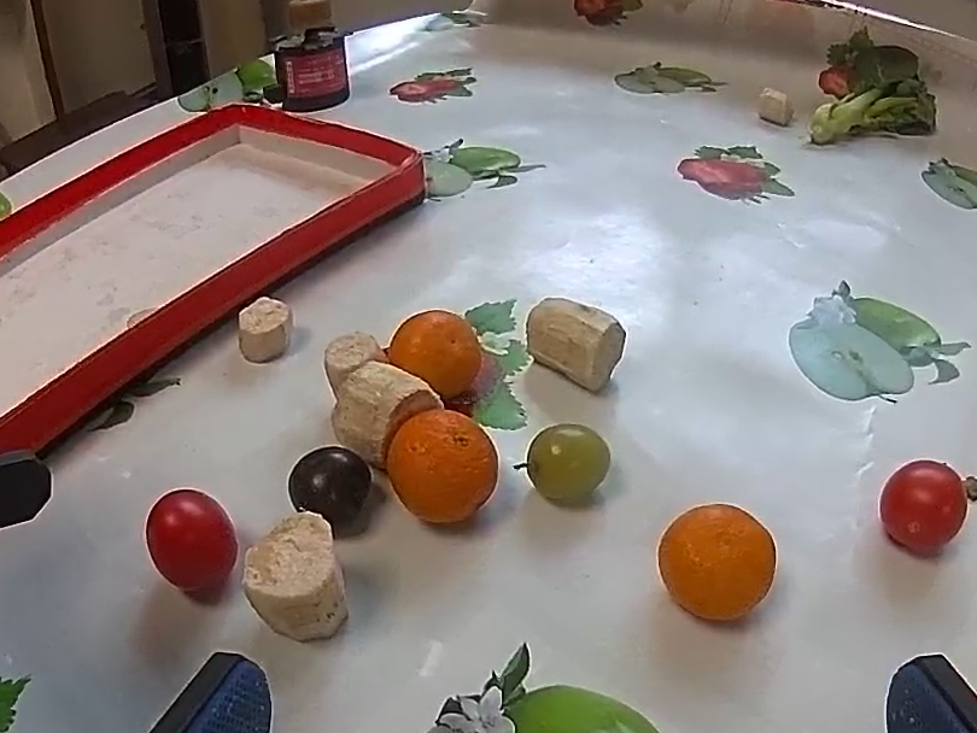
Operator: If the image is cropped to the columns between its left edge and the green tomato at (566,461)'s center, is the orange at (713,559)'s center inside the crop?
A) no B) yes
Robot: A
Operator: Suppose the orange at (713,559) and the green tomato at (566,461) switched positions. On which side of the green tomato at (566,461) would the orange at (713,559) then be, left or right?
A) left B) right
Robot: A
